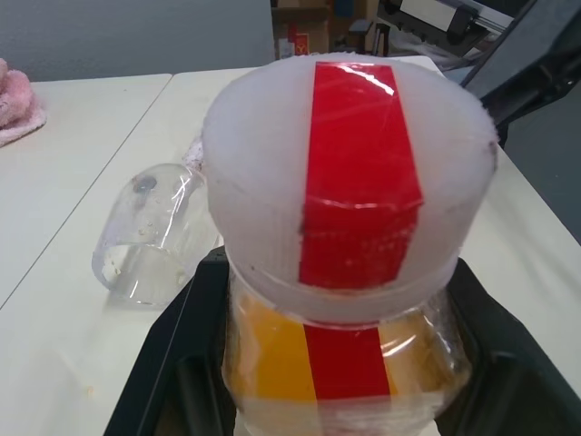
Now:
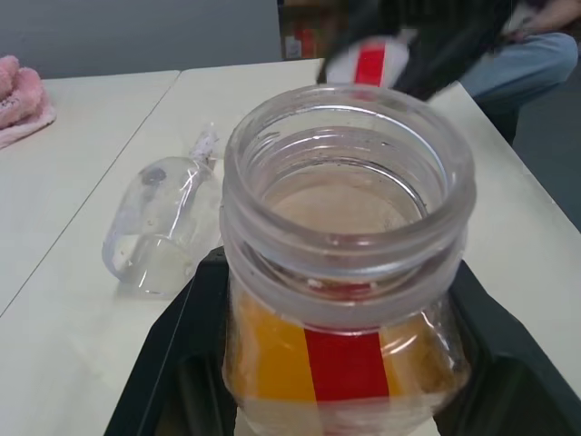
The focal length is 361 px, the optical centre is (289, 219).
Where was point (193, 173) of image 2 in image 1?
[186, 181]
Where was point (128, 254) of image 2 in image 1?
[119, 264]
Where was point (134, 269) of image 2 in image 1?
[125, 279]
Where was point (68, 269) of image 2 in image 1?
[57, 279]
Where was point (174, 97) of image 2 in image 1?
[167, 101]
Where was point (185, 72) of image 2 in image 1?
[178, 75]
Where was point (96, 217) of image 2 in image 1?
[86, 225]
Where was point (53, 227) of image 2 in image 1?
[42, 235]
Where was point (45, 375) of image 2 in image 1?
[33, 390]
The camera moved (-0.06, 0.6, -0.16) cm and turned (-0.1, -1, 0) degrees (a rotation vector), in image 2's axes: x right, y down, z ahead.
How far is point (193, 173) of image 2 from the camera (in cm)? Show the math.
Same point in image 1: (186, 181)
Lens distortion: small
Without the rotation = (186, 181) rotated by (0.1, 1, 0) degrees = (193, 181)
Disparity in y = 181 - 173 = 8 px, too small to triangulate
Estimated depth ≈ 25.9 cm
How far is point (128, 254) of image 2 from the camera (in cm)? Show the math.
Same point in image 1: (119, 264)
Lens distortion: small
Without the rotation = (119, 264) rotated by (0.1, 1, 0) degrees = (127, 263)
Disparity in y = 263 - 254 = 9 px, too small to triangulate
Estimated depth ≈ 24.6 cm
